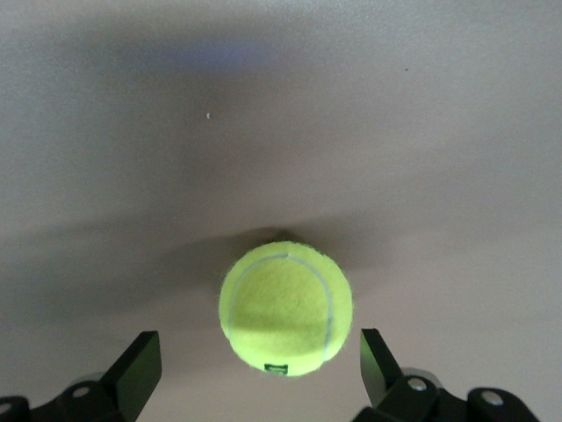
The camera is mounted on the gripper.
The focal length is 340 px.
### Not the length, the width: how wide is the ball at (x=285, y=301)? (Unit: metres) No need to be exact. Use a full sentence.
To grasp the ball at (x=285, y=301), the gripper must open about 0.06 metres.

